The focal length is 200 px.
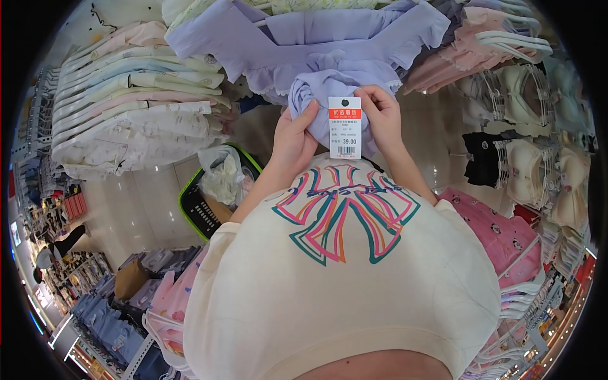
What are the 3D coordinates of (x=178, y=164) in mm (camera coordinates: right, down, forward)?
(-1249, -319, 1576)

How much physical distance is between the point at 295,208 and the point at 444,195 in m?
0.890

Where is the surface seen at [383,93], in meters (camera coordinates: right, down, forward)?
(0.112, -0.151, 0.238)

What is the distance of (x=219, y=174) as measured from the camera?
82.3cm

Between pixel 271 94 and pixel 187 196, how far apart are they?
83.9 centimetres

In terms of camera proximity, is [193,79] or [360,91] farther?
[193,79]

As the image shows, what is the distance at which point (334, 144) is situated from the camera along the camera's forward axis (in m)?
0.269

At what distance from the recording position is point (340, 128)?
258 millimetres

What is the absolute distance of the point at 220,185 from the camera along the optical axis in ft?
2.701

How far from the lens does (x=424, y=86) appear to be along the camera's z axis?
63.0 centimetres

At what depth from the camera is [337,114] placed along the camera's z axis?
24.9 cm

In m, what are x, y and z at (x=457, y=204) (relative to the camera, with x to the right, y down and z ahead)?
(0.701, 0.032, 0.704)

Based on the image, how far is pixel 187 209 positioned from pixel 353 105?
3.432ft

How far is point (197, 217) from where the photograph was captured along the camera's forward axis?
1010 mm

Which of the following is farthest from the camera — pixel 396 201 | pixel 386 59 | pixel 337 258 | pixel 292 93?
pixel 386 59

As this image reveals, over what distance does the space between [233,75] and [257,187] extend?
206 mm

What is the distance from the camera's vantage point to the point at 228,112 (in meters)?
0.634

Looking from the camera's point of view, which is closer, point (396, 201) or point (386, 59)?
point (396, 201)

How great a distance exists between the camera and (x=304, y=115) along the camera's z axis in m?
0.247

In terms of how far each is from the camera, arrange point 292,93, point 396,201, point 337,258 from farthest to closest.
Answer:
point 292,93 → point 396,201 → point 337,258

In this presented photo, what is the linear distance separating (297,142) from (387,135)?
5.35 inches

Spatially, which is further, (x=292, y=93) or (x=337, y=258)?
(x=292, y=93)

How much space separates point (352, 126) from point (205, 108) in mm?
311
